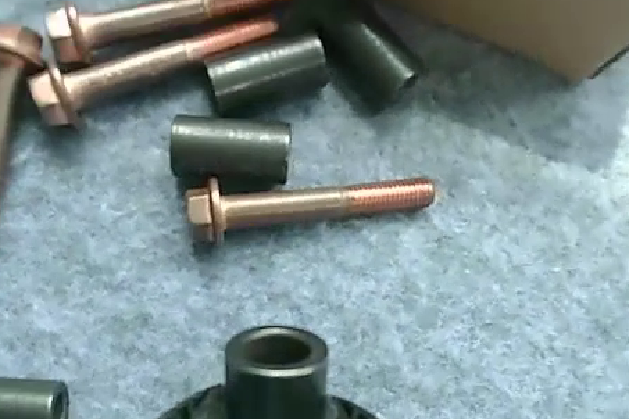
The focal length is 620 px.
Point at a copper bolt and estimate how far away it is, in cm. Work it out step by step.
Position in the image: (214, 212)
Endpoints: (188, 211), (414, 210)
Span in pixels = sqrt((414 - 188)**2 + (211 - 210)**2) = 226 px
Actual span ~ 7.0 cm
Depth = focal length * actual span / span in pixels = 620 * 7.0 / 226 = 19.2 cm
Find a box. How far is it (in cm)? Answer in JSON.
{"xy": [572, 13], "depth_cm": 17.3}
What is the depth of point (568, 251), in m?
0.20
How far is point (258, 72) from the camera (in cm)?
18.2
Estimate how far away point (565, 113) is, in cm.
20.5
